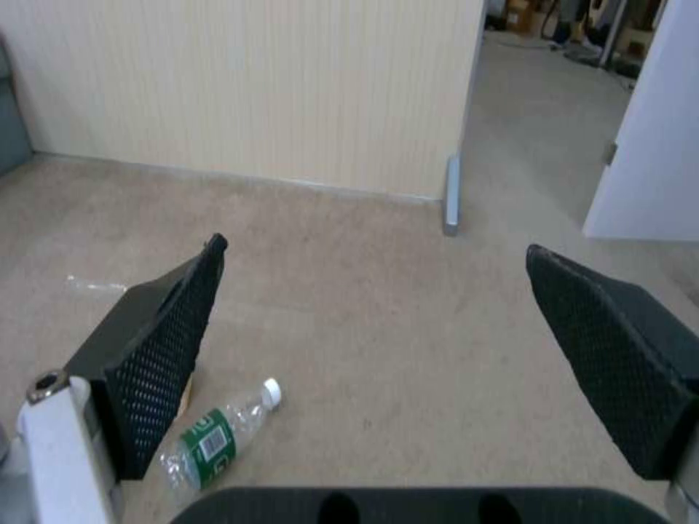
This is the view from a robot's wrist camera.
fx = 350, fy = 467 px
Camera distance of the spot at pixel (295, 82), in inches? 36.5 inches.
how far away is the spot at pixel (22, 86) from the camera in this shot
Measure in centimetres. About 96.2 centimetres.
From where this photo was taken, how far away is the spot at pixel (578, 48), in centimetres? It's about 297.7 centimetres away.
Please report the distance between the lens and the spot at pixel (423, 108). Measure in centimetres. Around 93.7 centimetres.
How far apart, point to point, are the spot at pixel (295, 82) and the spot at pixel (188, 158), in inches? About 14.4 inches, straight-line.
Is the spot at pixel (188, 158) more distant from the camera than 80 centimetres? yep
